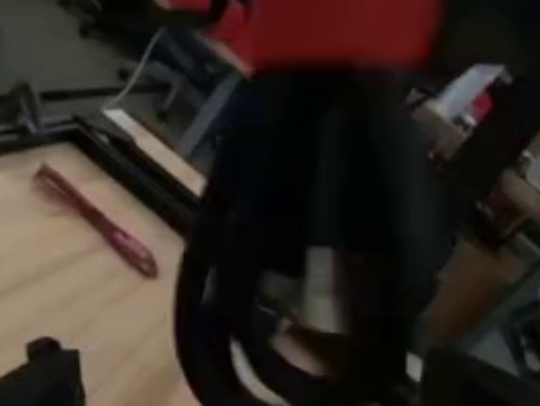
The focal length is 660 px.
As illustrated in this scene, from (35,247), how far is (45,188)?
0.341 feet

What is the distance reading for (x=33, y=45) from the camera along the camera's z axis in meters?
3.421

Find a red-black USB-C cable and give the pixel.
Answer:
[300,300]

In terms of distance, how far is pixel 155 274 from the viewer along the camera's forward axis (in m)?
0.613

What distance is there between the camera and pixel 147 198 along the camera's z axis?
2.385ft

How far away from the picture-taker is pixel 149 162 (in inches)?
30.48

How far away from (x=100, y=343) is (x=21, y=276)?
0.080 m

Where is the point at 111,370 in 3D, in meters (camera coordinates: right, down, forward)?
(-0.117, 0.122, 0.466)

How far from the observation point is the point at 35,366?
9.0 cm

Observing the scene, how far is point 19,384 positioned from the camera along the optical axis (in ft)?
0.269

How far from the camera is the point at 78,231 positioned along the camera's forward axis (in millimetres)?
592

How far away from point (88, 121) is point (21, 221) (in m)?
0.235

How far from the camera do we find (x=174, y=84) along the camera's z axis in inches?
165.61

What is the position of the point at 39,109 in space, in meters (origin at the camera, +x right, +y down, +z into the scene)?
(-0.240, -0.097, 0.677)
